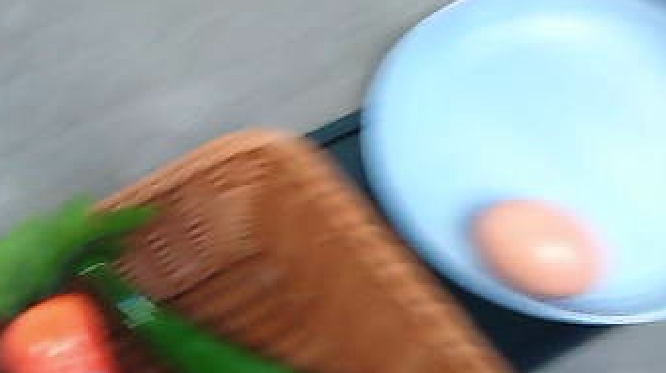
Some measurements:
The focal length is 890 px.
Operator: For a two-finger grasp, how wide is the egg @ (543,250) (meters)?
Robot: 0.044 m
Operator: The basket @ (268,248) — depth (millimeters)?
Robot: 442 mm
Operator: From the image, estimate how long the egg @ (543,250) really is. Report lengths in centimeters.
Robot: 6.3 cm
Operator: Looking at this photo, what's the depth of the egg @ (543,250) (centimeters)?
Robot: 41.2 cm
